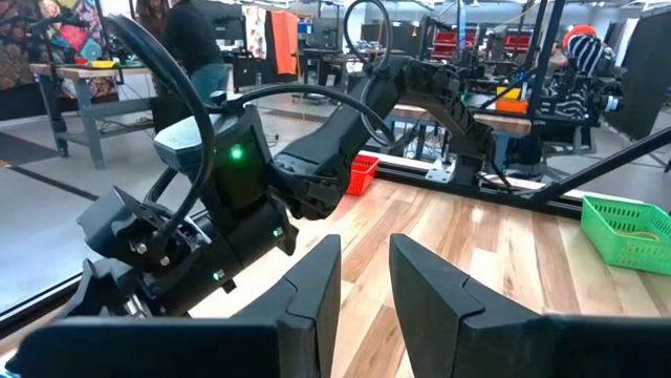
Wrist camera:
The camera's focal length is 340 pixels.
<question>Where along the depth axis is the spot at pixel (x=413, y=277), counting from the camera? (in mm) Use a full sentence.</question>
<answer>Measured from the camera, the spot at pixel (x=413, y=277) is 81 mm away.</answer>
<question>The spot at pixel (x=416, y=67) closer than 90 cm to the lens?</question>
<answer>yes</answer>
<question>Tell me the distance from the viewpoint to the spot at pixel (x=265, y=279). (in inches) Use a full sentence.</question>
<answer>Along the camera's viewing axis, the spot at pixel (x=265, y=279) is 17.2 in out.</answer>
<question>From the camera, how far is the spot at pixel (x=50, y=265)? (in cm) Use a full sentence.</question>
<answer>The z-distance from the camera to the spot at pixel (x=50, y=265) is 178.8 cm.</answer>
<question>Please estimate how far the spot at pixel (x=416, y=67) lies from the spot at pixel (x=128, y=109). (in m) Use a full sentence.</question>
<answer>A string stretched from the spot at pixel (x=416, y=67) to the spot at pixel (x=128, y=109) would measure 3.625 m.</answer>
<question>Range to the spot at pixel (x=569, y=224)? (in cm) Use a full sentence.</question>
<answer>The camera is separated from the spot at pixel (x=569, y=224) by 62.4 cm.</answer>
